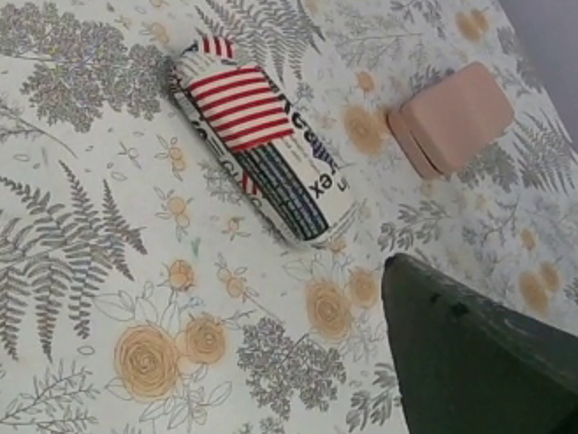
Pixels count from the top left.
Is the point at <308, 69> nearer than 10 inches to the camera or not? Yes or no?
No
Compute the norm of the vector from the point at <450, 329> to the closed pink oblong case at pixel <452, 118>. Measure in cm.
Around 51.9 centimetres, point to point.
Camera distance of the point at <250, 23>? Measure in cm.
The camera is 53.1 centimetres from the point at <250, 23>.
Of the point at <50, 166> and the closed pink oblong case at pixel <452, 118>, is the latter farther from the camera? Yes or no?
Yes
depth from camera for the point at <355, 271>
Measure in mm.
Estimated at 502 millimetres.
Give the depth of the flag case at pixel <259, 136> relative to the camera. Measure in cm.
It's 43.3 centimetres away.
